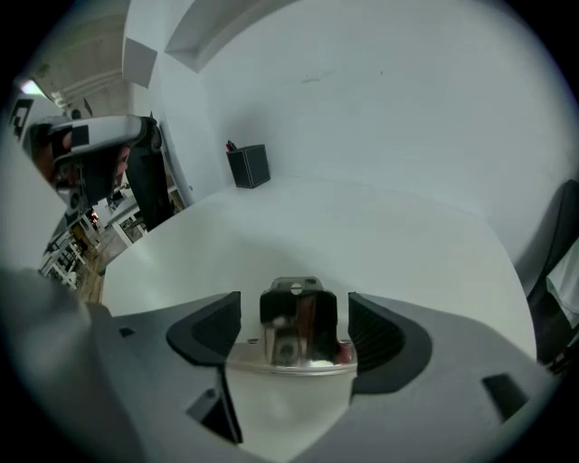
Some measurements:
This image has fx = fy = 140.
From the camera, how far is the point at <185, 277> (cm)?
Roughly 17.4 cm.

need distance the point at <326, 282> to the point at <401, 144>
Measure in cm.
roughly 34.3 cm

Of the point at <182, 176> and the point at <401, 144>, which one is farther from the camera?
The point at <182, 176> lies farther out.

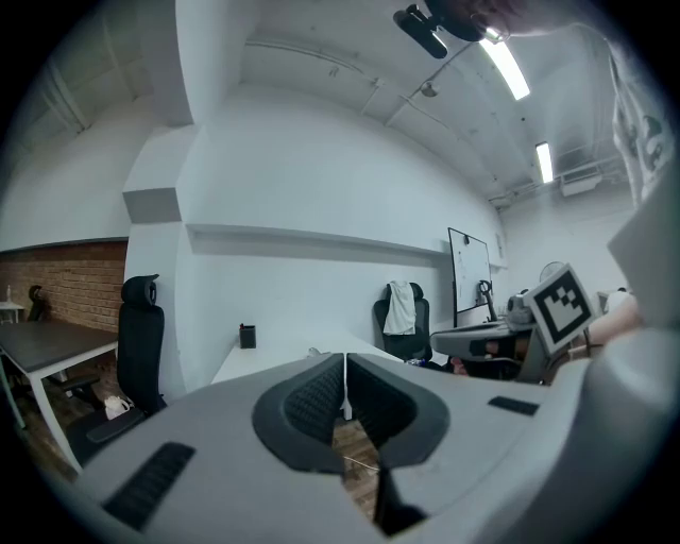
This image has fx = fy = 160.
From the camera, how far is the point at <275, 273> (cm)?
Roughly 106.7 cm.

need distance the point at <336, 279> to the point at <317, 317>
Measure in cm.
roughly 32.0 cm

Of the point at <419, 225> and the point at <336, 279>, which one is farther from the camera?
The point at <419, 225> lies farther out.

